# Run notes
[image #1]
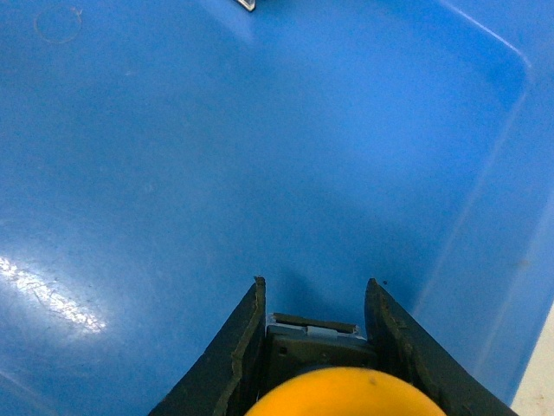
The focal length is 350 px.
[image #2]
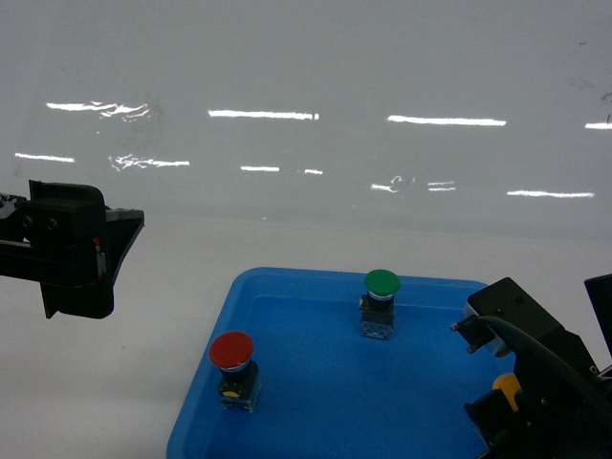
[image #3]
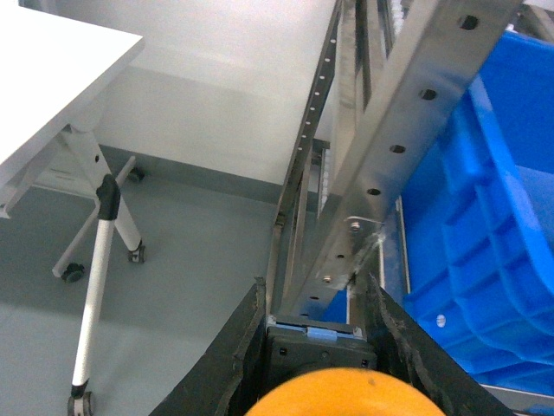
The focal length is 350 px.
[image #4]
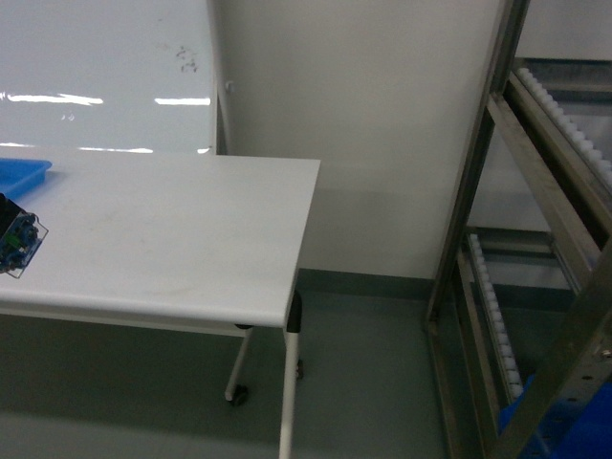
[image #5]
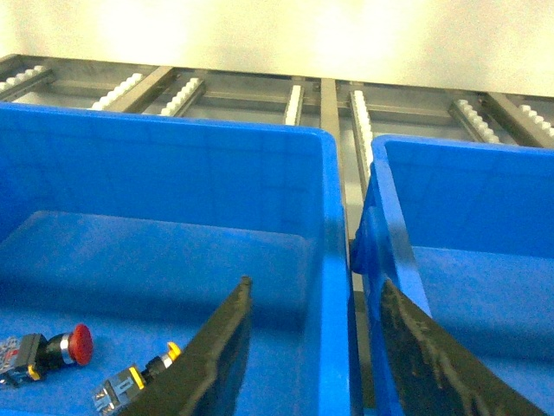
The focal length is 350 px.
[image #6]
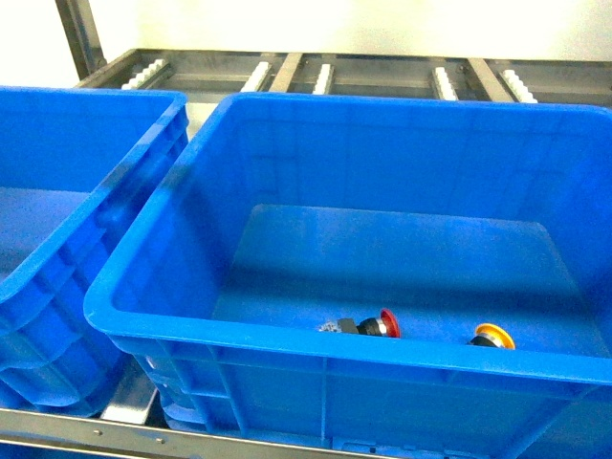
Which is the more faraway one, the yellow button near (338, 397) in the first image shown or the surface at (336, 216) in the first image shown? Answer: The surface at (336, 216) in the first image shown
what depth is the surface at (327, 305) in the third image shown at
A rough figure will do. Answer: 474 millimetres
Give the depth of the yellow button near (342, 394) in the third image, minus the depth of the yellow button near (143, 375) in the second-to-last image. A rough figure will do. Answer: -241 millimetres
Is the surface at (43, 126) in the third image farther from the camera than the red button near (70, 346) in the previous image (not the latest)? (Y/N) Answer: Y
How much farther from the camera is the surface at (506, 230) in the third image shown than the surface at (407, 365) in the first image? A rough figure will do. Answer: 145 millimetres
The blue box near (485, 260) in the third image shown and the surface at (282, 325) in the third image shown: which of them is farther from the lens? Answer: The blue box near (485, 260) in the third image shown
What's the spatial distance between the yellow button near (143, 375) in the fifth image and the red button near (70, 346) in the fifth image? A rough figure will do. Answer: 79 millimetres
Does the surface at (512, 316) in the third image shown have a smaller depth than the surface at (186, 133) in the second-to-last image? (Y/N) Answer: Y
